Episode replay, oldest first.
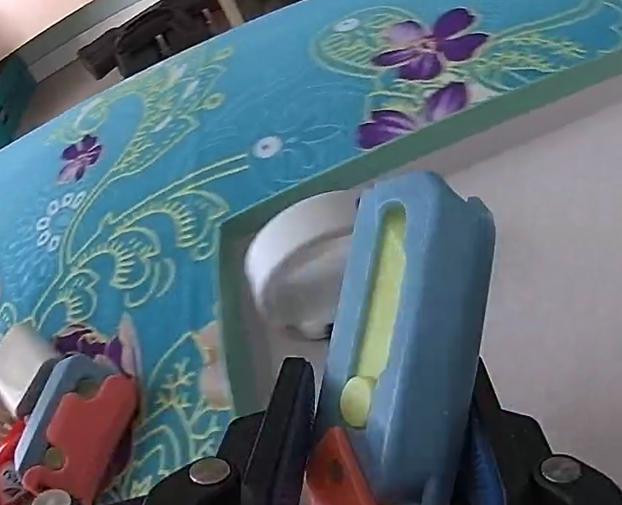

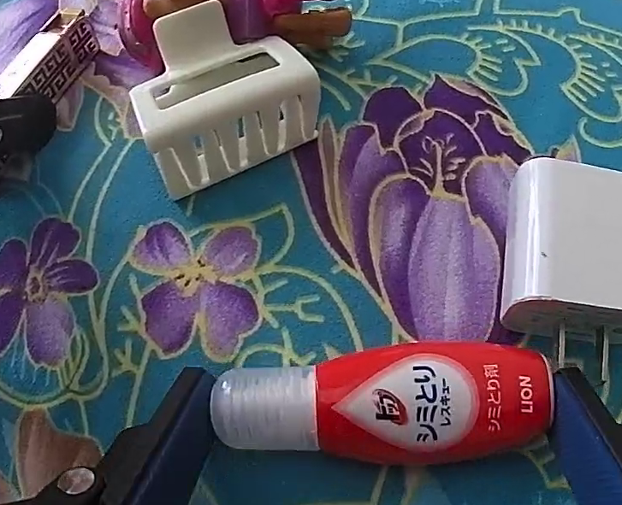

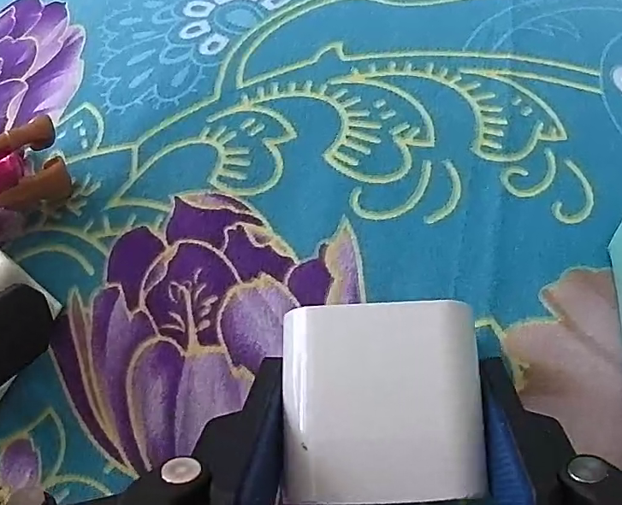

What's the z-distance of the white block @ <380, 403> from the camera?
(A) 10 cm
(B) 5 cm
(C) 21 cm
(A) 10 cm
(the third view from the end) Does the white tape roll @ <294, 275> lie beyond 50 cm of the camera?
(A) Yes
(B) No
(B) No
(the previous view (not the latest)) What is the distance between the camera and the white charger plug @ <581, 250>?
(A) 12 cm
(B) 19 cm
(A) 12 cm
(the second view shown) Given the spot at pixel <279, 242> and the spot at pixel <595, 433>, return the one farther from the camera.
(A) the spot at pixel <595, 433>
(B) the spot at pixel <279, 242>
(B) the spot at pixel <279, 242>
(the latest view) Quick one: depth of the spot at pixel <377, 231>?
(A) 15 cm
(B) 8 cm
(A) 15 cm
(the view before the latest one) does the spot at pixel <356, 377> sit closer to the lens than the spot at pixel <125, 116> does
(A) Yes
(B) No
(A) Yes
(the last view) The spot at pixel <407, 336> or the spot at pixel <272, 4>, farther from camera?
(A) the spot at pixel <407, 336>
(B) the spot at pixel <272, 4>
(B) the spot at pixel <272, 4>
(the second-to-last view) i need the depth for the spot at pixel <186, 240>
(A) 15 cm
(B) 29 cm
(A) 15 cm
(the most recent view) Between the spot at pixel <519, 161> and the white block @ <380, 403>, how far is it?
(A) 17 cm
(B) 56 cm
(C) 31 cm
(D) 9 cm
(D) 9 cm
